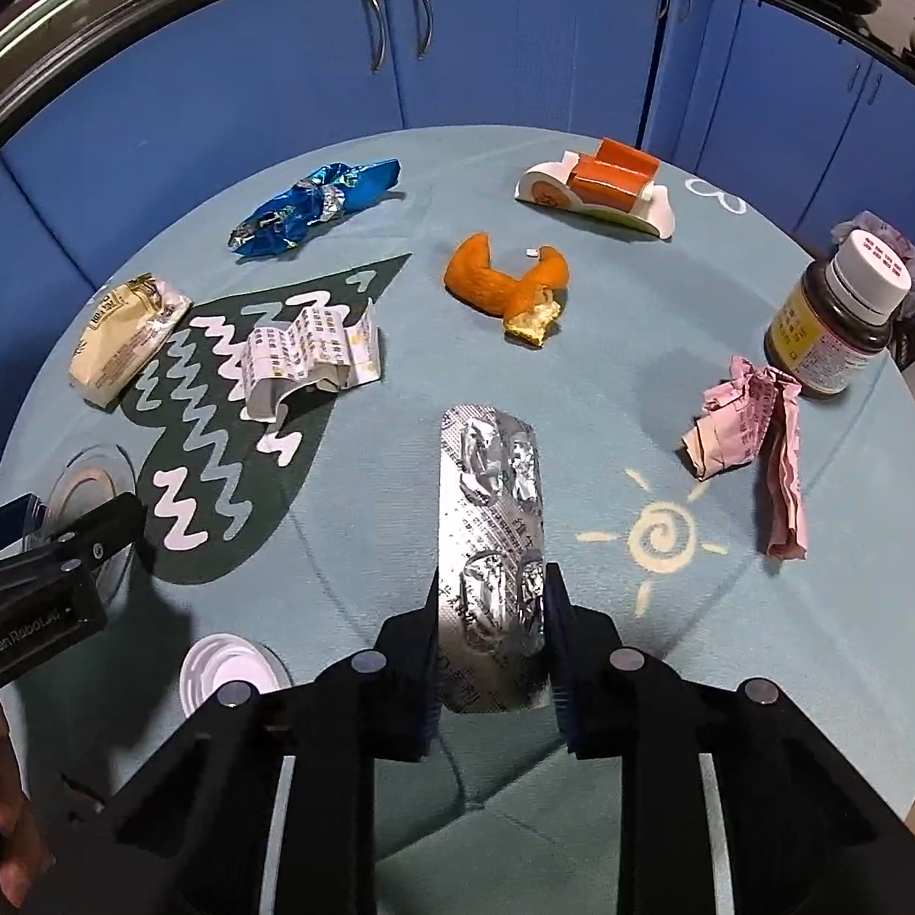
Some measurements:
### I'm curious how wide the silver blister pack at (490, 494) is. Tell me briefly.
The span of the silver blister pack at (490, 494) from edge to edge is 2.6 cm.

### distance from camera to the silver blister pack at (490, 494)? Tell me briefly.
From the viewpoint of this photo, the silver blister pack at (490, 494) is 10.5 cm away.

